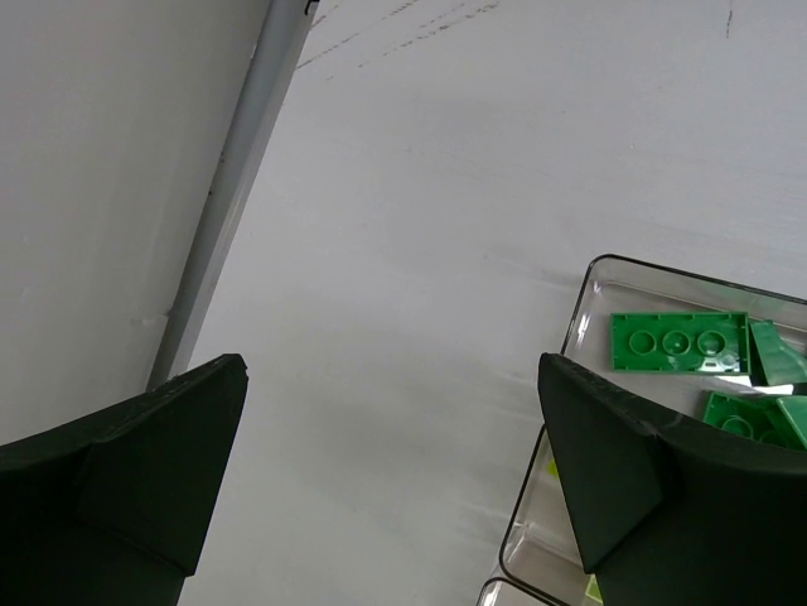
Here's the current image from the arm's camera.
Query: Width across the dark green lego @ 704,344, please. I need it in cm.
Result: It measures about 3 centimetres.
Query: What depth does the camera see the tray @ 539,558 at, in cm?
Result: Roughly 27 centimetres from the viewpoint.
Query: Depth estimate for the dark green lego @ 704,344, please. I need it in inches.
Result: Depth: 10 inches.
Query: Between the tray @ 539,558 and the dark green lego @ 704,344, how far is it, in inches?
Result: About 6 inches apart.
